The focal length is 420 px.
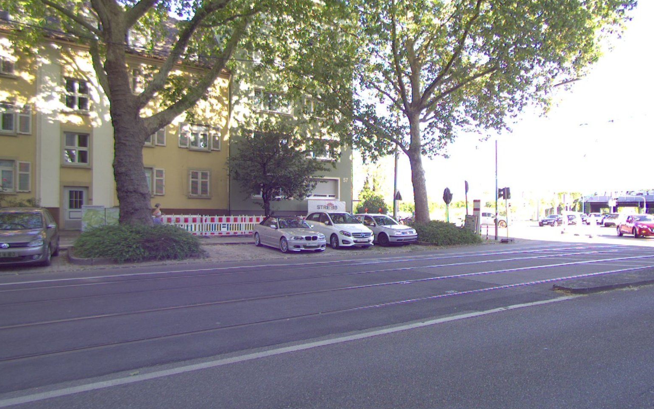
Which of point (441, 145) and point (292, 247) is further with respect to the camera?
point (441, 145)

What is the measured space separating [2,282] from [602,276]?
11.7m

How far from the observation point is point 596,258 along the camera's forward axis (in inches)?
496

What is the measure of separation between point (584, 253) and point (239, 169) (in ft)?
67.9

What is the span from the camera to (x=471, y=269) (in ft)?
32.8

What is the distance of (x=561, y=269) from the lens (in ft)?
33.2

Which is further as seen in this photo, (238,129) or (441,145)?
(238,129)

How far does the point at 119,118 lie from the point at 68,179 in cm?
1183

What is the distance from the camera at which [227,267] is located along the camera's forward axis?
10.2 meters

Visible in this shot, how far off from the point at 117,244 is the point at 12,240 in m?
2.54

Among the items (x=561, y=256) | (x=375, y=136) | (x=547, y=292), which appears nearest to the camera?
(x=547, y=292)

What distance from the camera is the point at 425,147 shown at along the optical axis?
1044 inches

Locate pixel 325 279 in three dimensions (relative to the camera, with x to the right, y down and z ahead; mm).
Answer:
(-27, 1459, 8465)

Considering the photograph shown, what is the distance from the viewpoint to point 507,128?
1015 inches

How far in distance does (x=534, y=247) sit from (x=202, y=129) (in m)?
20.8

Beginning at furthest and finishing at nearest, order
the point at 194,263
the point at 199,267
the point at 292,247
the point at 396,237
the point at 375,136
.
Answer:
the point at 375,136 > the point at 396,237 > the point at 292,247 > the point at 194,263 > the point at 199,267

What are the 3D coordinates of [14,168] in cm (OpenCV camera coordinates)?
(-1630, -181, 2202)

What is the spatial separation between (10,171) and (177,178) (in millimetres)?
8384

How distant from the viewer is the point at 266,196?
26193 mm

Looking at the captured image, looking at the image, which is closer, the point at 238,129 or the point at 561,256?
the point at 561,256

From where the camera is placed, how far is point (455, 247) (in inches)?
674

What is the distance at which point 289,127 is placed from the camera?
26938 mm

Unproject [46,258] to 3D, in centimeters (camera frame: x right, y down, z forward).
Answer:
(-786, 145, 1180)
